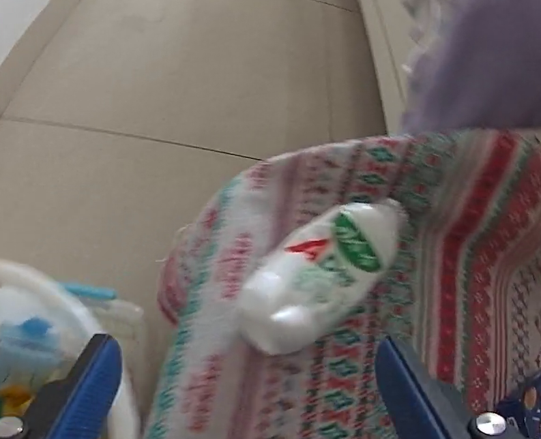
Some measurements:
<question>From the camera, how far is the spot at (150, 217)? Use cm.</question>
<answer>57.6 cm</answer>
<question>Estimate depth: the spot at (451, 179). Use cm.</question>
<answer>23.4 cm</answer>
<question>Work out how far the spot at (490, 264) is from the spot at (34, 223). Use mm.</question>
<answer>551 mm</answer>
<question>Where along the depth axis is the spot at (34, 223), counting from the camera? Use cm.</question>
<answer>52.4 cm</answer>
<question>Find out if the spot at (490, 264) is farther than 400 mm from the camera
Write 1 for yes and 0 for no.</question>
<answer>0</answer>
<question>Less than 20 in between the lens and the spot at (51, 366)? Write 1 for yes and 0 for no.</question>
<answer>1</answer>
